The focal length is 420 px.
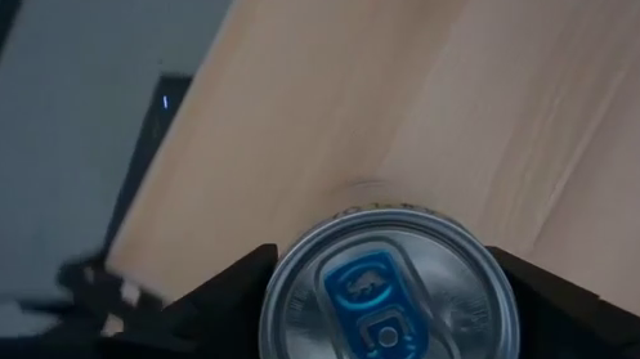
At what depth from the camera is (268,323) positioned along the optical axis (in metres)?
0.083

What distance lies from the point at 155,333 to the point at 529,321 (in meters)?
0.066

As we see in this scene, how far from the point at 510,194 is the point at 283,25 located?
0.474 feet

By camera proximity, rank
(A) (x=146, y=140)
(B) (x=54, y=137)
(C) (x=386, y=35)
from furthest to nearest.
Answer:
(B) (x=54, y=137)
(A) (x=146, y=140)
(C) (x=386, y=35)

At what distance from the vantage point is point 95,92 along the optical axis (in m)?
1.277

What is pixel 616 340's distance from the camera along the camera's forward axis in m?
0.057

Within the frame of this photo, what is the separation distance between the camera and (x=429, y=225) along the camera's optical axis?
0.080 m

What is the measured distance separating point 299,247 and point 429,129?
145 mm

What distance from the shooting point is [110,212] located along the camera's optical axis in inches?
50.15

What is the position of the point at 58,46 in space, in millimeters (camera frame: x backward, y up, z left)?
(-1292, 389, 766)

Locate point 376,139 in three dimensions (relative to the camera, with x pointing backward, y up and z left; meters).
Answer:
(-0.213, 0.020, -0.029)

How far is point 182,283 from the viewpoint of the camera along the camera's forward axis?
22.3 cm

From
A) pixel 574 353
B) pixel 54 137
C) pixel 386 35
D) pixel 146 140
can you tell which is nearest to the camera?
pixel 574 353

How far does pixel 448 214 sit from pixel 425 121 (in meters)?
0.049

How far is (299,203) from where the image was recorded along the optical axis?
21.7 cm

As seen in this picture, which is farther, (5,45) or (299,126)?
(5,45)

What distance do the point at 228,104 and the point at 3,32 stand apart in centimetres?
145.7

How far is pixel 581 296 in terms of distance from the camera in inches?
2.84

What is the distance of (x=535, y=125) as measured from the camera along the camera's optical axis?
0.669ft

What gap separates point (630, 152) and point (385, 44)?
26.3 centimetres

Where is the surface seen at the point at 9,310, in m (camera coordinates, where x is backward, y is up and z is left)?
(-1.317, -0.403, 0.946)

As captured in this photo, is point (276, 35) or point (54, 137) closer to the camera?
point (276, 35)
